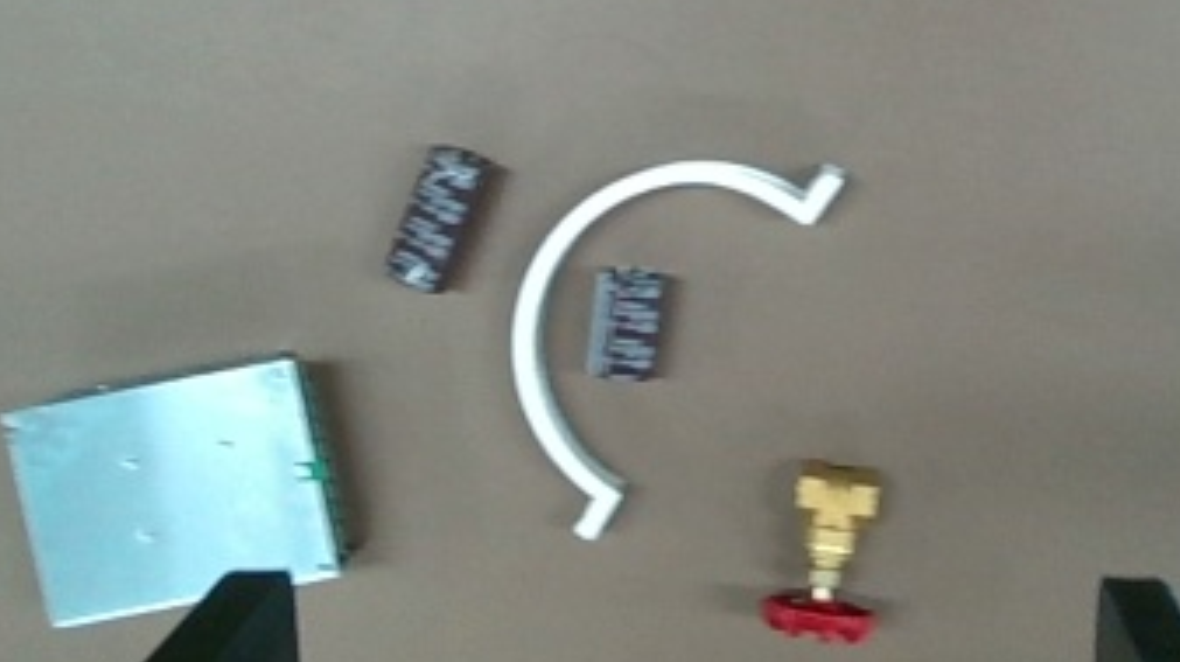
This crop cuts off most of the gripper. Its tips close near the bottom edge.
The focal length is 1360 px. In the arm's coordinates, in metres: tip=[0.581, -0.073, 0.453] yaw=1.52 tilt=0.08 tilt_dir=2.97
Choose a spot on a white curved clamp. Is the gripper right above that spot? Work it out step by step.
White curved clamp: at (796, 201)
Where the gripper would land: (752, 262)
Error right in the image: about 0.021 m
Error up in the image: about 0.029 m
Image right, in the arm's axes = (cos(yaw), sin(yaw)) = (cos(1.52), sin(1.52)) = (0.051, 0.999)
Image up, in the arm's axes = (-sin(yaw), cos(yaw)) = (-0.999, 0.051)
Move = error right * image right + error up * image up = 0.021 * (0.051, 0.999) + 0.029 * (-0.999, 0.051) = (-0.028, 0.022) m
Target = tip + move = (0.581, -0.073) + (-0.028, 0.022) = (0.553, -0.051) m
Length of the move = sqrt((-0.028)^2 + 0.022^2) = 0.036 m
Lined up (within 0.02 m)? 0.036 >= 0.02, so no
